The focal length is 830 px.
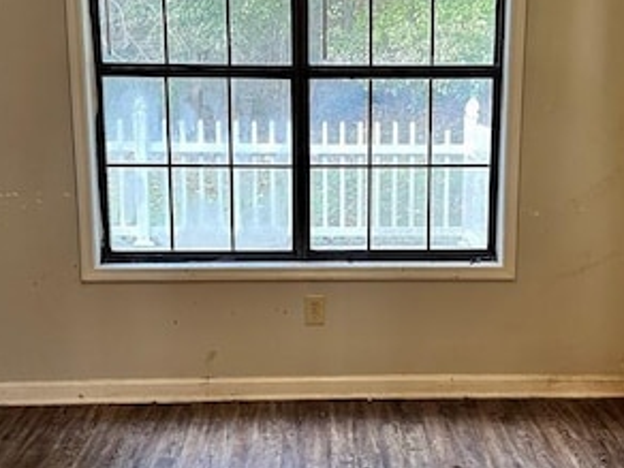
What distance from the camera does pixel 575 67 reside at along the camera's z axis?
321cm

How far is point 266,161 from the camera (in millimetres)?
3414

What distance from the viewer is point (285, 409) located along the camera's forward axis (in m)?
3.39

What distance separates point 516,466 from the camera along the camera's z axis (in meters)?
2.89

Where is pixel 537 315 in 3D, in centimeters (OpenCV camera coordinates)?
(94, 34, 341)

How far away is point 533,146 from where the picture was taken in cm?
327

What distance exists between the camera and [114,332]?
344cm

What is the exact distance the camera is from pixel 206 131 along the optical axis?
3.38m

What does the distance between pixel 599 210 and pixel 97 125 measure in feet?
6.71

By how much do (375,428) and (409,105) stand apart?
1.29 m

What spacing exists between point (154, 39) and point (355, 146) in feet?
2.95

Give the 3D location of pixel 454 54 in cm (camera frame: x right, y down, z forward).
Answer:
(57, -72, 331)

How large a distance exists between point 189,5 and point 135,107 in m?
0.46

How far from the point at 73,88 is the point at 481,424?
2.05 m

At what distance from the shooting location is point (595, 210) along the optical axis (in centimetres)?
333

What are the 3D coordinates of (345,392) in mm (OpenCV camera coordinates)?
(141, 662, 3484)

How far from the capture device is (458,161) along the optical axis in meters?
3.41

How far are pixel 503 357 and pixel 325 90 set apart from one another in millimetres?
1328
